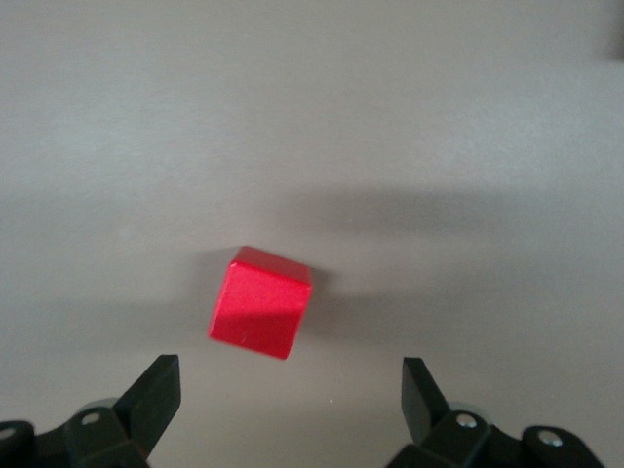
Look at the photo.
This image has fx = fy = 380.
Looking at this frame, should the TCP go left to align with the red block? Reply YES or NO.

YES

up or down, end-effector frame, gripper line to the red block, how far
(in inches) A rough figure will do.

1 inch up

